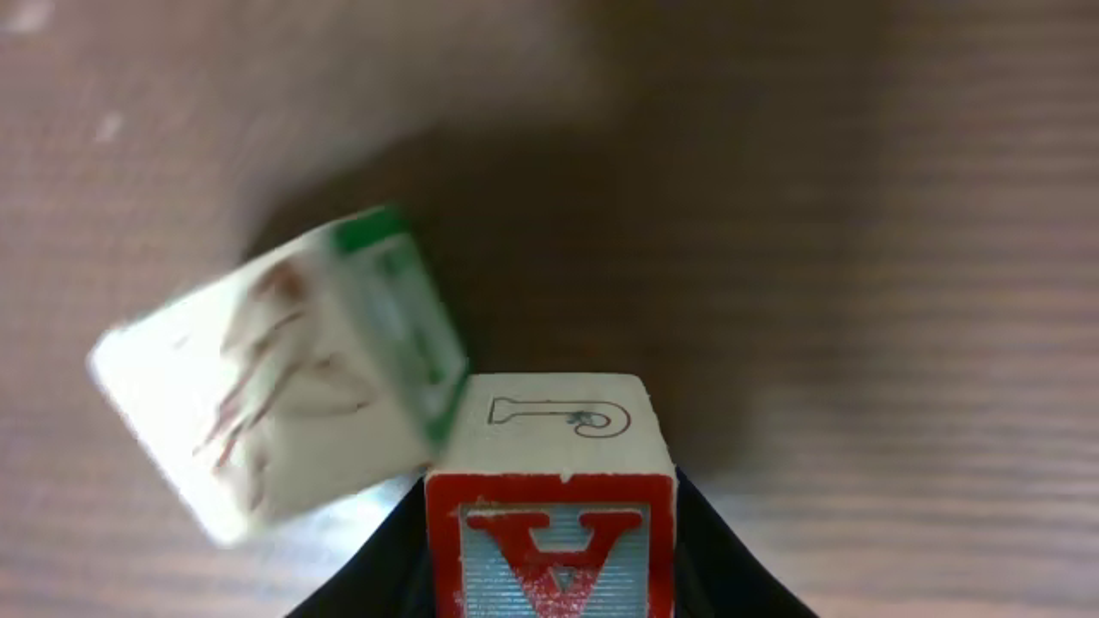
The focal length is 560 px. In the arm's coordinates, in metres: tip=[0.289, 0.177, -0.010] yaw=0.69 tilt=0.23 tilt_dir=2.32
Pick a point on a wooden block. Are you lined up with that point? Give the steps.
Wooden block: at (550, 500)
Spot straight below the gripper: (543, 511)
Error right in the image ≈ 0.001 m
Error up in the image ≈ 0.017 m
Image right, in the arm's axes = (cos(yaw), sin(yaw)) = (cos(0.69), sin(0.69)) = (0.771, 0.637)
Image up, in the arm's axes = (-sin(yaw), cos(yaw)) = (-0.637, 0.771)
Move = error right × image right + error up × image up = 0.001 × (0.771, 0.637) + 0.017 × (-0.637, 0.771) = (-0.010, 0.014) m
New position = tip + move = (0.289, 0.177) + (-0.010, 0.014) = (0.279, 0.191) m
Distance to move = √((-0.010)² + 0.014²) = 0.017 m
Lined up (within 0.02 m)? 0.017 < 0.02, so yes
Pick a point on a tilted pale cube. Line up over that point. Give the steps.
Tilted pale cube: at (294, 387)
Spot straight below the gripper: (543, 511)
Error right in the image ≈ -0.029 m
Error up in the image ≈ 0.031 m
Image right, in the arm's axes = (cos(yaw), sin(yaw)) = (cos(0.69), sin(0.69)) = (0.771, 0.637)
Image up, in the arm's axes = (-sin(yaw), cos(yaw)) = (-0.637, 0.771)
Move = error right × image right + error up × image up = -0.029 × (0.771, 0.637) + 0.031 × (-0.637, 0.771) = (-0.042, 0.005) m
New position = tip + move = (0.289, 0.177) + (-0.042, 0.005) = (0.247, 0.182) m
Distance to move = √((-0.042)² + 0.005²) = 0.042 m
Lined up before the move (within 0.02 m)? 0.042 ≥ 0.02, so no
